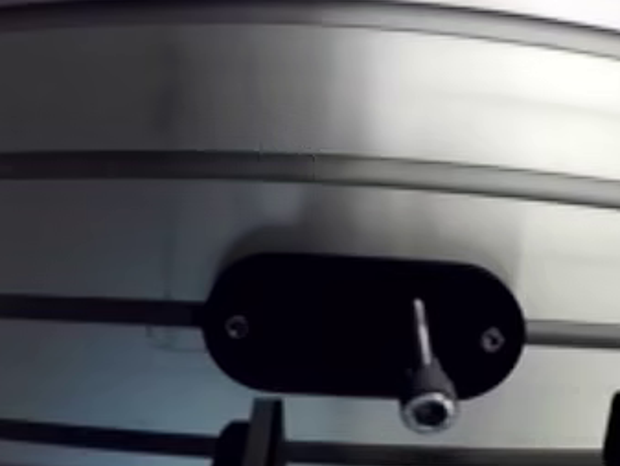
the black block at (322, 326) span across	4.5 centimetres.
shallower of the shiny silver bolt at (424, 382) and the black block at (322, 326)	The shiny silver bolt.
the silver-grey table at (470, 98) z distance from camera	20.7 centimetres.
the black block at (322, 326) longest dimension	10.6 centimetres.
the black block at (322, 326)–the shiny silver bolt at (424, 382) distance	4.5 centimetres.
